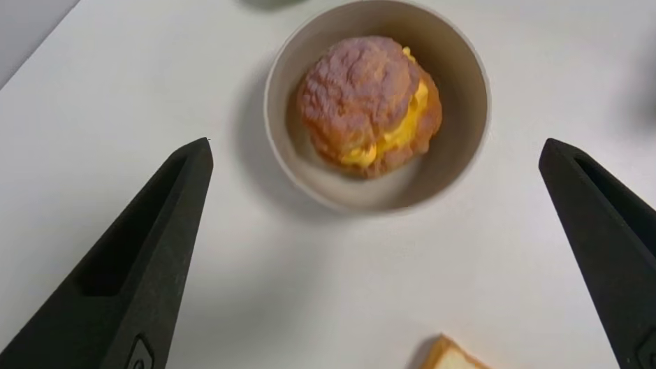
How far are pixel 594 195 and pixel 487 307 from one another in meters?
0.208

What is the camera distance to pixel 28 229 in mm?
332

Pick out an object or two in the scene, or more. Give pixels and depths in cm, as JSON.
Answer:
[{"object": "bowl", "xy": [467, 147], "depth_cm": 26.6}, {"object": "bun", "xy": [368, 104], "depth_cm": 25.8}]

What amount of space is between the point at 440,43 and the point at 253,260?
0.606 ft

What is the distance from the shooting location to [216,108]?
32.6 cm

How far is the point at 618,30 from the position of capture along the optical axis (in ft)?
0.963

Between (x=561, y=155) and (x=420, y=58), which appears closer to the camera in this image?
(x=561, y=155)

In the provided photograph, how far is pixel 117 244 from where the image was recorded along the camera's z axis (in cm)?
8.7

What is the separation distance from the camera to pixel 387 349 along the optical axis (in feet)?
0.938

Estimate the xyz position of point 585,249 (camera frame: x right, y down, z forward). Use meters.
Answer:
(0.057, 0.014, 0.100)

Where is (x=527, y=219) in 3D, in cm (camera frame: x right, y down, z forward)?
(12.9, 2.3, 28.8)

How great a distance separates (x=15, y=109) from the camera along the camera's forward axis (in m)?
0.347

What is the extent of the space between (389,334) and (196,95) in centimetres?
21.3

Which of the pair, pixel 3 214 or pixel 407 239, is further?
pixel 3 214

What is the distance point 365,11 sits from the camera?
0.897ft

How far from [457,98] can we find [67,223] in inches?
11.27

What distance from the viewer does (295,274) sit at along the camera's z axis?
0.987ft

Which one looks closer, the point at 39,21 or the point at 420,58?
the point at 420,58
